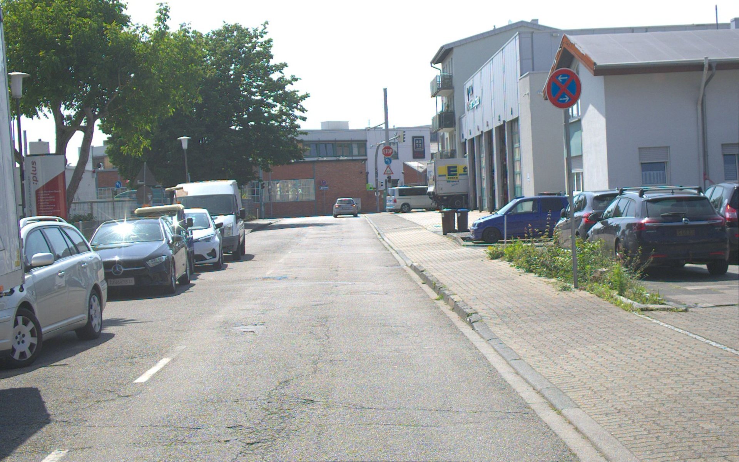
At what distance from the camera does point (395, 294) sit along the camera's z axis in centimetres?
2132

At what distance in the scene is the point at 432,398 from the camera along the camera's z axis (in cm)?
1033

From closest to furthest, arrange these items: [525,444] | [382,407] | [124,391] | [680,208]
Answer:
[525,444] < [382,407] < [124,391] < [680,208]

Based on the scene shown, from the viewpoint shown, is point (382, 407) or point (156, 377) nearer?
point (382, 407)

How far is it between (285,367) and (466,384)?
1935 millimetres

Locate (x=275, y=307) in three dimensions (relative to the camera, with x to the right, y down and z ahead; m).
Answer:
(-1.32, 1.16, 19.07)

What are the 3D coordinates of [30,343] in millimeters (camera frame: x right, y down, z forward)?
(-3344, 1163, 13111)

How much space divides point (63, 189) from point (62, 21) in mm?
9461

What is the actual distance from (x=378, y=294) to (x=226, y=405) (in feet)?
37.0

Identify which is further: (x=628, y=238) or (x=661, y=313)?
(x=628, y=238)

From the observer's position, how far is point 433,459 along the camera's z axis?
7.91m

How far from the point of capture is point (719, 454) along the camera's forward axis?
7.87 m

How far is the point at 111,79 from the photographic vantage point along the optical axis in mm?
43306

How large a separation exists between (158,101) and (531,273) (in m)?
25.1

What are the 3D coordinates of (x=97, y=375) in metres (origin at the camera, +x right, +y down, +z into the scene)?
(-2.50, 1.37, 12.23)

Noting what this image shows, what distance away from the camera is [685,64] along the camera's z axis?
41.3 metres

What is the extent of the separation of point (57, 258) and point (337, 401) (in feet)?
15.5

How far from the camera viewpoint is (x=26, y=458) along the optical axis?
834cm

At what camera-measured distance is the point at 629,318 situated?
15.5 m

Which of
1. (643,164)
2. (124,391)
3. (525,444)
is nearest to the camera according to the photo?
(525,444)

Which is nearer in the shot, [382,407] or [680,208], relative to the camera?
[382,407]

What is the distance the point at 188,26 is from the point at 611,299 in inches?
1185

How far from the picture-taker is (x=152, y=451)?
8.35 meters
